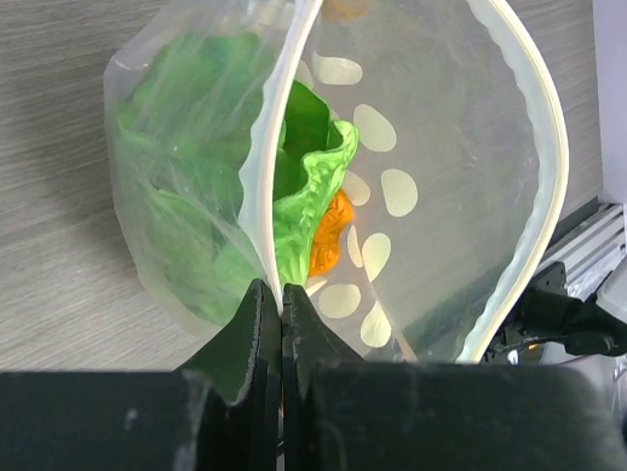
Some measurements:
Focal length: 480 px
From the camera, the surface at 584,365 is more distant than the surface at 567,38 by 5 inches.
Between the surface at 534,173 and the surface at 535,22, the nearer to the camera turns out to be the surface at 534,173.
The range from the camera to the surface at 594,247 is 31 inches.
As for the surface at 92,99 and the surface at 354,408, the farther away is the surface at 92,99.
